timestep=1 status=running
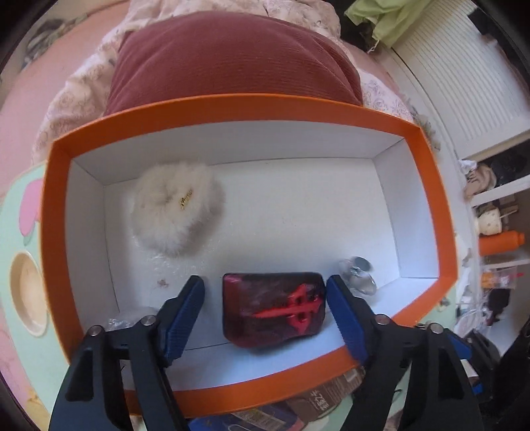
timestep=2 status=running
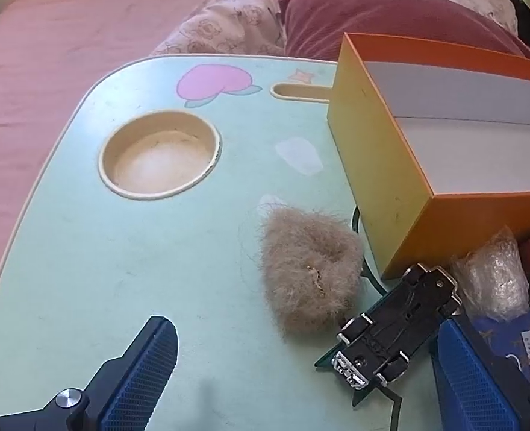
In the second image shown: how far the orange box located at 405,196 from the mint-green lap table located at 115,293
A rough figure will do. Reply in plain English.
Looks like 0.15 meters.

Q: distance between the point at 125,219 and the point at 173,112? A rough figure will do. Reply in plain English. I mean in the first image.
~0.08 meters

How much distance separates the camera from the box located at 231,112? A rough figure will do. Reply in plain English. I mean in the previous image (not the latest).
The camera is 0.09 meters from the box located at 231,112.

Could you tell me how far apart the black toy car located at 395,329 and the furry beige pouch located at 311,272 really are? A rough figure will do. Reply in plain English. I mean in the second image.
Best guess: 0.04 meters.

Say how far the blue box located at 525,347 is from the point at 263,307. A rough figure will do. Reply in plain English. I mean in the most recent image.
0.13 meters

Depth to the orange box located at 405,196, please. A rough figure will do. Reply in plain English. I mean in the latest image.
Somewhere near 0.16 meters.

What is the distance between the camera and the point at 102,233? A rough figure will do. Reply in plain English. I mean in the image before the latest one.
I'd say 0.11 meters.

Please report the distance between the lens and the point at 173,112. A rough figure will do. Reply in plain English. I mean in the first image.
That's 0.08 meters.

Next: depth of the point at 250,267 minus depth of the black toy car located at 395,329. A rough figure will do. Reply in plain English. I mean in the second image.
0.04 meters farther.

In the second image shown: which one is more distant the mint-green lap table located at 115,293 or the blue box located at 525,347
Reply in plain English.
Farther: the mint-green lap table

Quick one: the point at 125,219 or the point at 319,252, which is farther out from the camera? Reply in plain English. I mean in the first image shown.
My answer is the point at 319,252.

